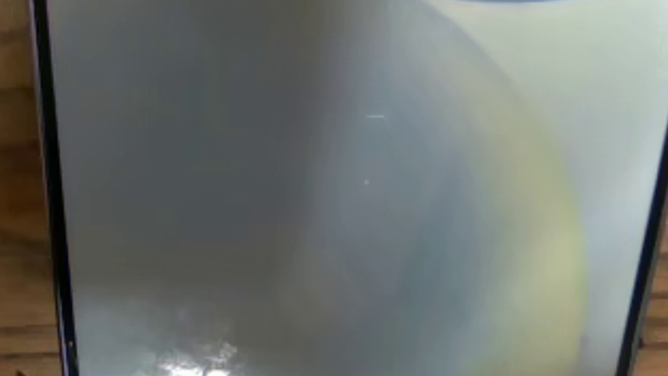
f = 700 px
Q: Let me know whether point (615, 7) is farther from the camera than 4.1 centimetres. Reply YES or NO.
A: YES
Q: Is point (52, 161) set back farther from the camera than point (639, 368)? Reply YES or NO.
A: NO
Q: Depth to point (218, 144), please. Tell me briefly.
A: It's roughly 8.1 centimetres from the lens.
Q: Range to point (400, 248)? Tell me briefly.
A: About 8.8 centimetres.
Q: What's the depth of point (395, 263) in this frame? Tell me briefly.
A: The camera is 8.8 centimetres from point (395, 263).
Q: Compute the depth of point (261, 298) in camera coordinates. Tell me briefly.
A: 8.8 centimetres or so.
